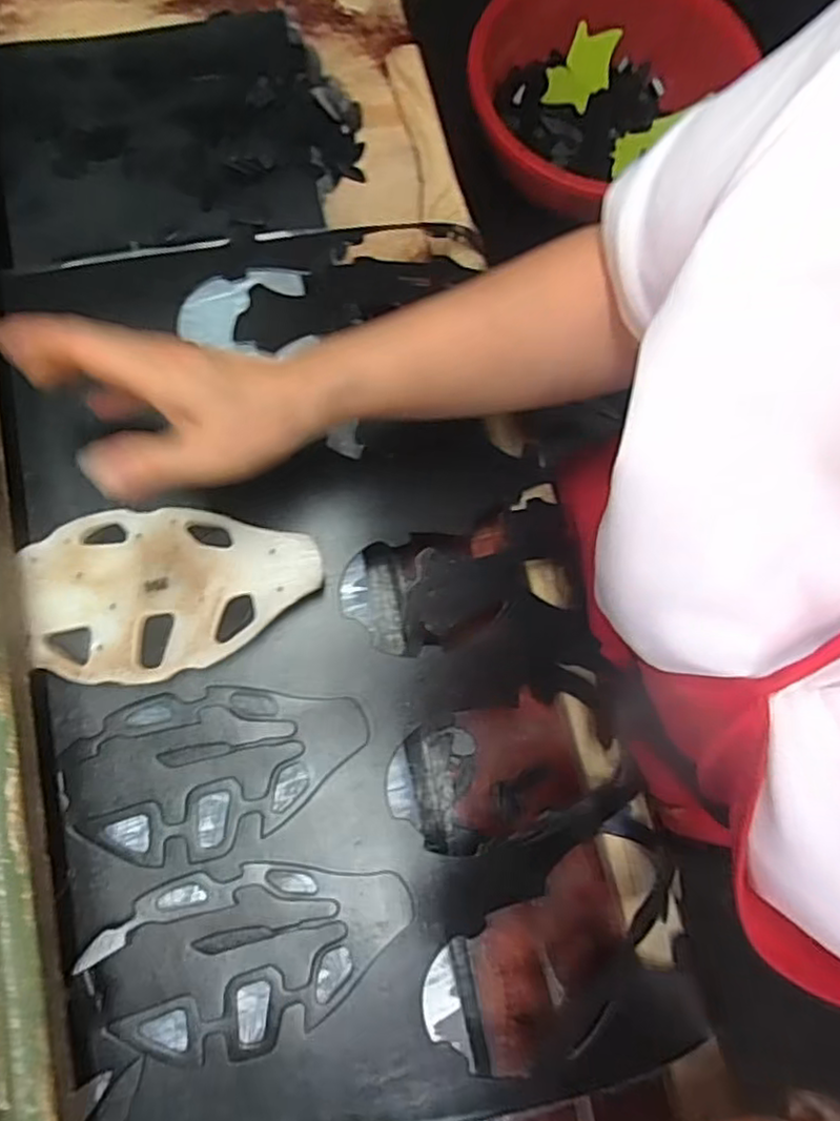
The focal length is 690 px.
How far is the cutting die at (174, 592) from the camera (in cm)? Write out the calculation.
Edges: (23, 606), (324, 575)
Physical size ≈ 18.0 cm
Size in pixels = √((324 − 23)² + (606 − 575)²) = 303 px
Distance = focal length × physical size / size in pixels = 690 × 18.0 / 303 = 41.0 cm
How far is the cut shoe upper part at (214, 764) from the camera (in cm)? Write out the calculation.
Edges: (57, 782), (369, 734)
Physical size ≈ 18.3 cm
Size in pixels = √((369 − 57)² + (782 − 734)²) = 316 px
Distance = focal length × physical size / size in pixels = 690 × 18.3 / 316 = 40.0 cm
